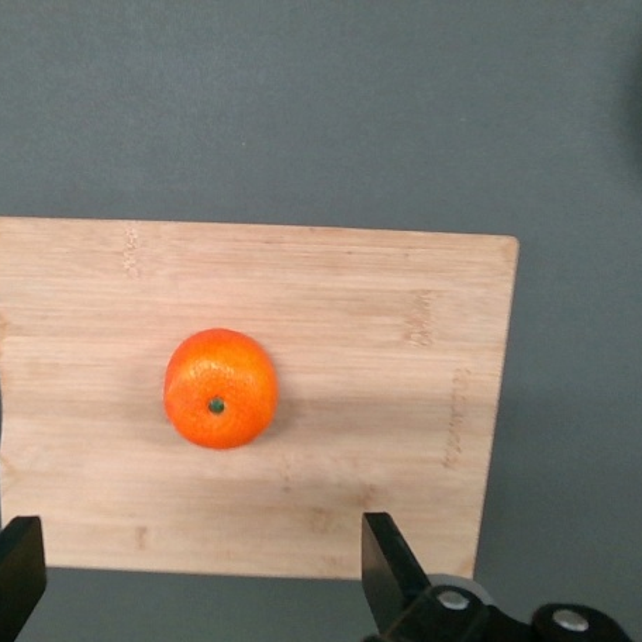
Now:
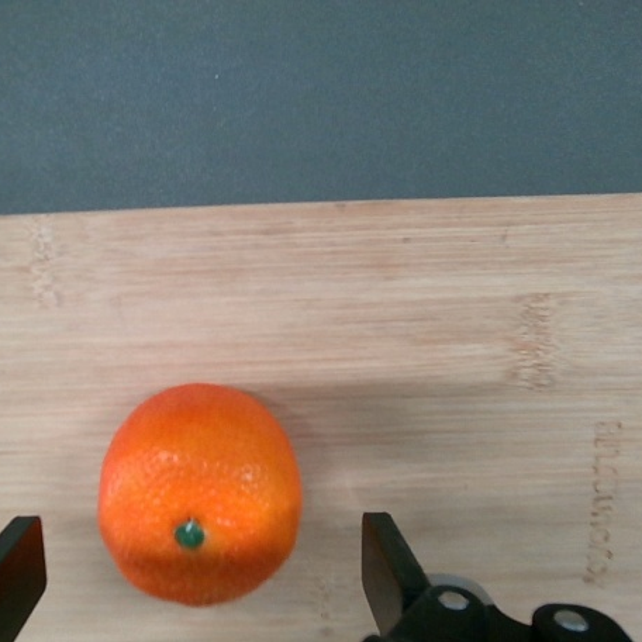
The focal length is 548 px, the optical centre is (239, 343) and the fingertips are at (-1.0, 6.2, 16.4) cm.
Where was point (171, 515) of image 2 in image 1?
[207, 394]
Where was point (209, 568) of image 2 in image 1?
[224, 425]
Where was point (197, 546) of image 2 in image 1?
[220, 412]
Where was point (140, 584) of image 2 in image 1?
[185, 434]
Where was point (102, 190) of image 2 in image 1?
[168, 207]
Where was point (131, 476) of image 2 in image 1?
[186, 373]
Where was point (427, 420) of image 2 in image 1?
[355, 361]
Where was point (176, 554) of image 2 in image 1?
[208, 415]
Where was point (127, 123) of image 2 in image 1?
[186, 167]
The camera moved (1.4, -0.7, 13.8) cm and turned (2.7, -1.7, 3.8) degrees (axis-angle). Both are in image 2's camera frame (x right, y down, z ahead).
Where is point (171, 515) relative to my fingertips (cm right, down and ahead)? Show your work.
Match in image 1: (207, 394)
Lens distortion: small
Without the rotation = (207, 394) rotated by (-2.7, 1.7, -3.8) degrees = (227, 422)
Shift in y = 422 - 515 = -93 px
Pixels from centre = 422 - 343 = 79 px
Depth = (focal length * move down - pixels from centre * move ahead) / shift = (548 * (-0.7) - 79 * 13.8) / (-93) = (-383.6 - 1090.2) / (-93) = -1473.8 / (-93) = 15.8 cm
Right of the camera = (x - centre x) * depth / focal length = (171 - 239) * 15.8 / 548 = -2.0 cm
Down from the camera = (y - centre y) * depth / focal length = (515 - 343) * 15.8 / 548 = 5.0 cm
Offset = (right, down, depth) - fingertips = (-2.0, 5.0, 15.8) - (-1.0, 6.2, 16.4) = (-1.0, -1.2, -0.6) cm
Would closing now pinch that exact spot? maybe
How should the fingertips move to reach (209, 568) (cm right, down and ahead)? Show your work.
Match in image 1: (224, 425)
Lens distortion: small
Without the rotation = (224, 425) rotated by (-2.7, 1.7, -3.8) degrees = (247, 452)
Shift in y = 452 - 568 = -116 px
Pixels from centre = 452 - 343 = 109 px
Depth = (focal length * move down - pixels from centre * move ahead) / shift = (548 * (-0.7) - 109 * 13.8) / (-116) = (-383.6 - 1504.2) / (-116) = -1887.8 / (-116) = 16.3 cm
Right of the camera = (x - centre x) * depth / focal length = (209 - 239) * 16.3 / 548 = -0.9 cm
Down from the camera = (y - centre y) * depth / focal length = (568 - 343) * 16.3 / 548 = 6.7 cm
Offset = (right, down, depth) - fingertips = (-0.9, 6.7, 16.3) - (-1.0, 6.2, 16.4) = (0.1, 0.5, -0.1) cm
Would closing now pinch that exact spot? yes
